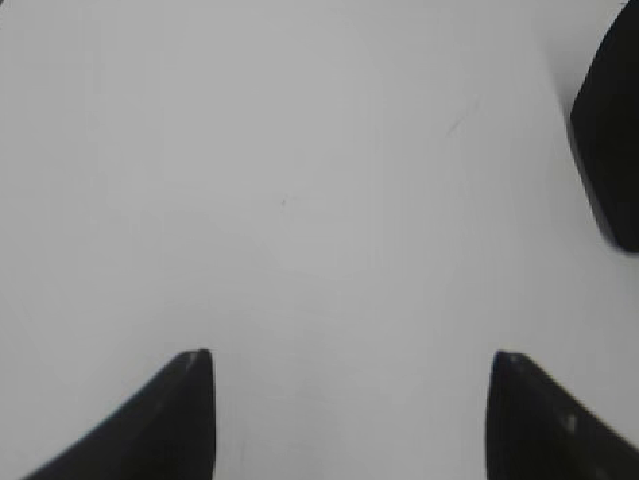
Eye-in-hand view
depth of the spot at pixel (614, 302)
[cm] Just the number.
40.1

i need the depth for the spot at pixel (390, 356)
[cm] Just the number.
37.4

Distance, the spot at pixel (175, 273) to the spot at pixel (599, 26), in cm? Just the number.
45.2

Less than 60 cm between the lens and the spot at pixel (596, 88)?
Yes.

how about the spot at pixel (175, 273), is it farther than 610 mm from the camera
No.

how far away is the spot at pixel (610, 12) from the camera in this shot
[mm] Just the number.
621

